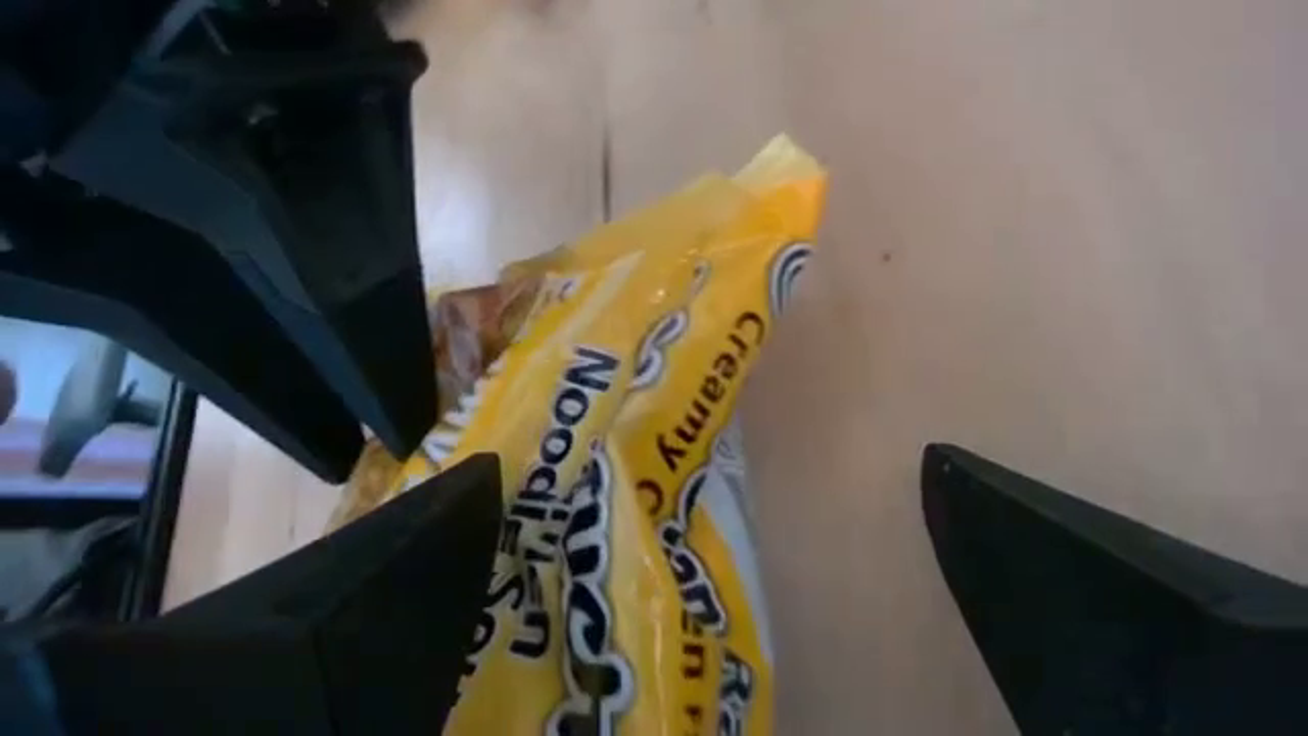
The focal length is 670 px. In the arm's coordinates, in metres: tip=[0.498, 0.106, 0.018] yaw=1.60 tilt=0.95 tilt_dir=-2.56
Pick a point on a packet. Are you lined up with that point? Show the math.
Packet: at (620, 647)
Going straight down, the gripper lands at: (715, 481)
Error right in the picture: about -0.006 m
Error up in the picture: about -0.025 m
Picture right, in the arm's axes = (cos(yaw), sin(yaw)) = (cos(1.60), sin(1.60)) = (-0.029, 1.000)
Picture up, in the arm's axes = (-sin(yaw), cos(yaw)) = (-1.000, -0.029)
Move = error right * picture right + error up * picture up = -0.006 * (-0.029, 1.000) + (-0.025) * (-1.000, -0.029) = (0.025, -0.005) m
Target = tip + move = (0.498, 0.106) + (0.025, -0.005) = (0.523, 0.101) m
Distance to move = sqrt(0.025^2 + (-0.005)^2) = 0.025 m
Lined up (within 0.02 m)? 0.025 >= 0.02, so no
